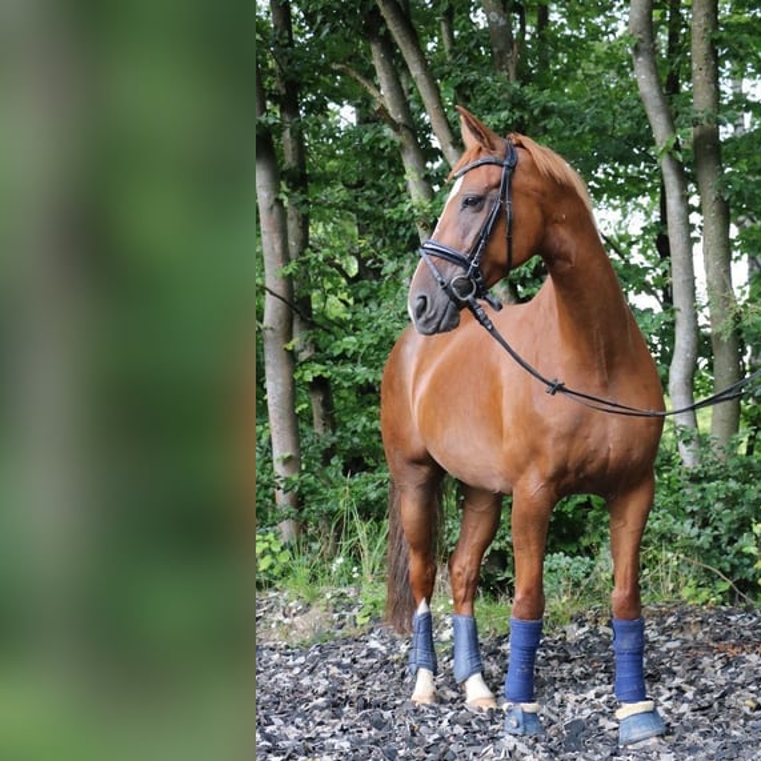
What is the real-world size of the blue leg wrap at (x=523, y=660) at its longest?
Roughly 0.28 metres.
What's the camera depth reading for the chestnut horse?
It's roughly 4.42 metres from the lens.
